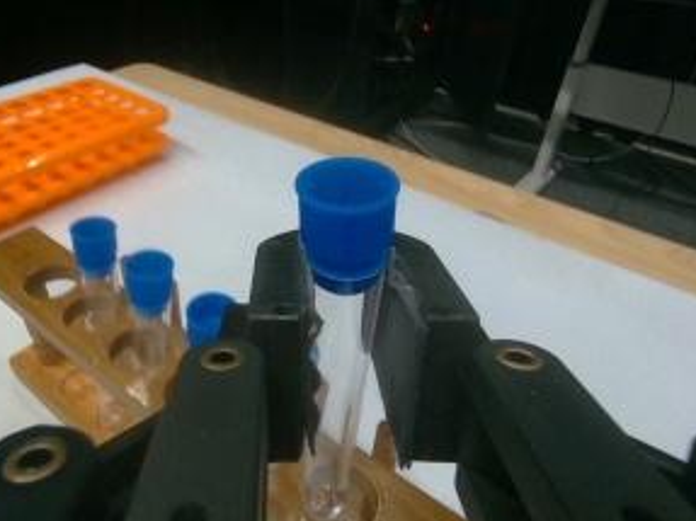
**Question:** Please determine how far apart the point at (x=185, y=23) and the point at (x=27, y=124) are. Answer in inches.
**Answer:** 54.7

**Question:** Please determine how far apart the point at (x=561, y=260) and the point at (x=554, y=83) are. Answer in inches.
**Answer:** 76.2

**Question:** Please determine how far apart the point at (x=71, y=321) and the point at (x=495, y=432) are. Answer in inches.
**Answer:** 7.6

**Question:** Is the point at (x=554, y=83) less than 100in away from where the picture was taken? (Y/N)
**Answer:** Y.

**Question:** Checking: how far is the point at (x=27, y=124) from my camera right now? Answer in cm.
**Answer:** 40.7

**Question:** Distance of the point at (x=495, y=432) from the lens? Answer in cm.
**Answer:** 6.4

